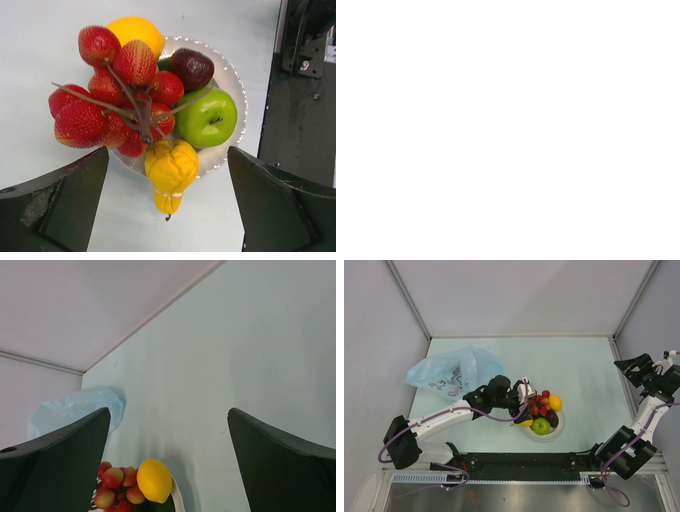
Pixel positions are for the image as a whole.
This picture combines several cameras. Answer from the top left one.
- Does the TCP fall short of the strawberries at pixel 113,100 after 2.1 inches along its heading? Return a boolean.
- false
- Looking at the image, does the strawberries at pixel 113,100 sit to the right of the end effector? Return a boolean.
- false
